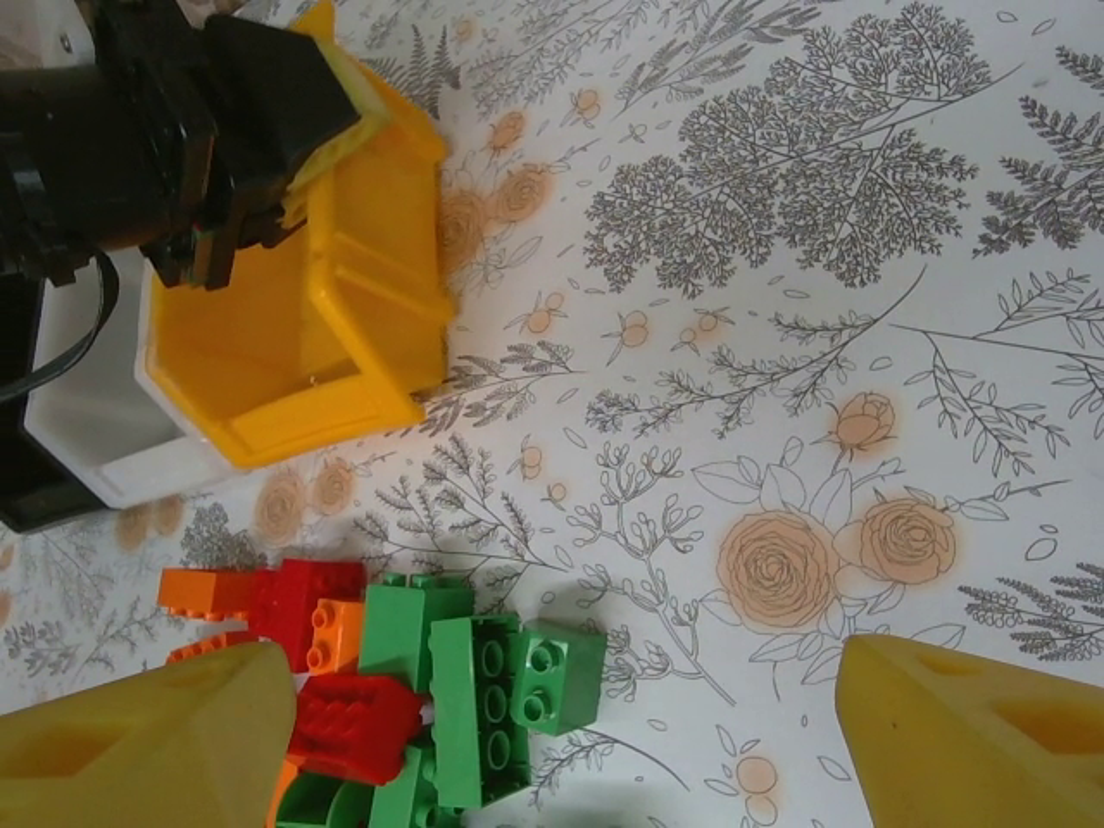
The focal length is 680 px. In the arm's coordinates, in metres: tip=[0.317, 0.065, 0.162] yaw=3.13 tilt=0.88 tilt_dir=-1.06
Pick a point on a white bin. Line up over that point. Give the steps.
White bin: at (78, 406)
Where the gripper would land: (804, 636)
Gap right in the image ≈ -0.349 m
Gap up in the image ≈ 0.120 m
Image right, in the arm's axes = (cos(yaw), sin(yaw)) = (cos(3.13), sin(3.13)) = (-1.000, 0.012)
Image up, in the arm's axes = (-sin(yaw), cos(yaw)) = (-0.012, -1.000)
Move = gap right × image right + gap up × image up = -0.349 × (-1.000, 0.012) + 0.120 × (-0.012, -1.000) = (0.348, -0.124) m
New position = tip + move = (0.317, 0.065) + (0.348, -0.124) = (0.665, -0.059) m
Distance to move = √(0.348² + (-0.124)²) = 0.369 m
Lined up before moving (within 0.02 m)? 0.369 ≥ 0.02, so no
